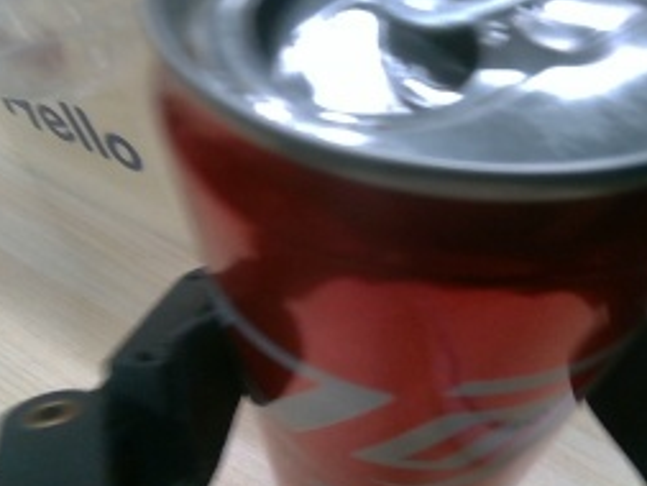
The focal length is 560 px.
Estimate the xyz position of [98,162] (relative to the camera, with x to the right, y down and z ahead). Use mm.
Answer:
(-82, -29, 209)

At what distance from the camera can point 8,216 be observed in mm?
239

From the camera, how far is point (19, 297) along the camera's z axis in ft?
0.693

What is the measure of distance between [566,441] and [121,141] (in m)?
0.173

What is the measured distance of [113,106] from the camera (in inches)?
6.89

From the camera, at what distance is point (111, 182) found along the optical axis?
216mm

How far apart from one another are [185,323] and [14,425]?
0.023m

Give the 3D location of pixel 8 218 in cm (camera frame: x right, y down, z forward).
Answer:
(-12.9, -1.0, 23.8)

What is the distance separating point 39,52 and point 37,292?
9.7 cm

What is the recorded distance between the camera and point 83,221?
23.5cm

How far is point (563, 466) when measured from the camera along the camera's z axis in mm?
162

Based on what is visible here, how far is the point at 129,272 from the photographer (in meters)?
0.217

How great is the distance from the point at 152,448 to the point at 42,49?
0.405 feet

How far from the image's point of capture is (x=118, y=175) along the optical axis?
0.207m

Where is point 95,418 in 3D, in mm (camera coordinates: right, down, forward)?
(-26, 20, 64)

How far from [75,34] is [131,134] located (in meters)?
0.041

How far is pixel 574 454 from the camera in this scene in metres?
0.165
